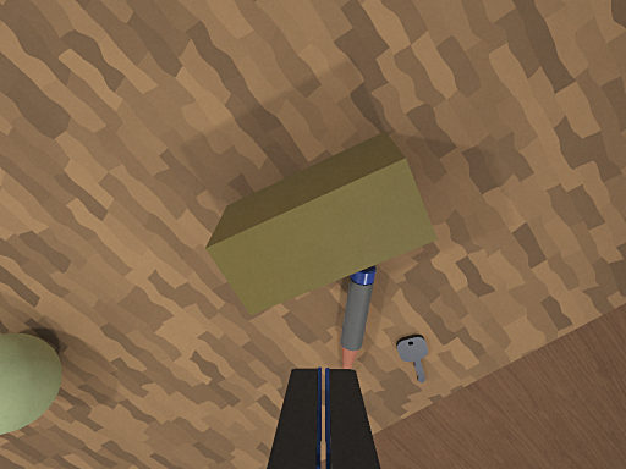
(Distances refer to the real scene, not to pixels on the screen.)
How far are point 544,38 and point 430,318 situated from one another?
18.9cm

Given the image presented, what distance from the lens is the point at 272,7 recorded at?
21.1cm

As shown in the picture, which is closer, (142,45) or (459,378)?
(142,45)

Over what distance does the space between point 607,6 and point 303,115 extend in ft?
0.55

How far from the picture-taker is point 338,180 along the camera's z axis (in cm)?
20.3

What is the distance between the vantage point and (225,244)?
8.12 inches

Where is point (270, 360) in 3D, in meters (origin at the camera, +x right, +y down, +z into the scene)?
(-0.033, 0.098, 0.317)

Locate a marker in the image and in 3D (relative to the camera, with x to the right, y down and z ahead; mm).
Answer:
[356,314], at (30, 54, 277)

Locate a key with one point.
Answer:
(413, 352)

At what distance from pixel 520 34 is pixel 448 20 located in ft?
0.13

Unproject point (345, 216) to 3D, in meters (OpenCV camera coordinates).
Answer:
(0.016, -0.009, 0.199)

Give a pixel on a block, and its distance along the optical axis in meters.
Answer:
[320,225], 0.202 meters

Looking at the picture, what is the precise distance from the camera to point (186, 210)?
0.26 metres

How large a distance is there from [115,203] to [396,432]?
1.34 meters

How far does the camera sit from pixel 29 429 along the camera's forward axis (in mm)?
350

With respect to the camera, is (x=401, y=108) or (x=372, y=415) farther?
(x=372, y=415)

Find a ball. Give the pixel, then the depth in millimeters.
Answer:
(26, 380), 263 millimeters

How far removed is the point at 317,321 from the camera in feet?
0.98

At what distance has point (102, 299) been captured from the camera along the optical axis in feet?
0.96

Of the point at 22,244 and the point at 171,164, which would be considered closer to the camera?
the point at 171,164

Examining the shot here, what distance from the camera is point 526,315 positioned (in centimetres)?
29.8
